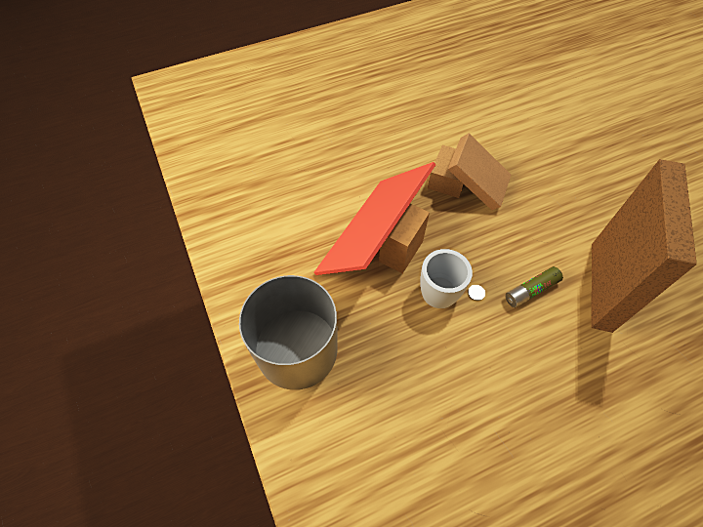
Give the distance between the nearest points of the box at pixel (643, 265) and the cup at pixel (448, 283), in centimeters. 13.7 centimetres
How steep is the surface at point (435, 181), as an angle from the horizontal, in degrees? 90°
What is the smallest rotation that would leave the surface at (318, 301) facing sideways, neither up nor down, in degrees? 1°
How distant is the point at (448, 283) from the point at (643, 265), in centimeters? 18.6 centimetres
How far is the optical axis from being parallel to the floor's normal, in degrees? 30°
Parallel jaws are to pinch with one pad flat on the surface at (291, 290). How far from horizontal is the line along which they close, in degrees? 1°
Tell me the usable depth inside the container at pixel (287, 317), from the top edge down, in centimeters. 7.4 centimetres
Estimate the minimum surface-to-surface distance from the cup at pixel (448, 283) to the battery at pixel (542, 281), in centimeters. 4.7 centimetres
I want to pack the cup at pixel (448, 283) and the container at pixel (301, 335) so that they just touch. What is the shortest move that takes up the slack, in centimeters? 9.9 centimetres
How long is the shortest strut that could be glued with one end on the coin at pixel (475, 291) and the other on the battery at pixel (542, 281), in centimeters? 2.1 centimetres
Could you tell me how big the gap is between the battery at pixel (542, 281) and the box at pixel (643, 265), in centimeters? 3.4 centimetres
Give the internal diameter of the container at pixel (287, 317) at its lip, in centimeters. 8.4 centimetres
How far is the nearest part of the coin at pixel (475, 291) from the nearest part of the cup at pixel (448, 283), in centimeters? 1.1 centimetres
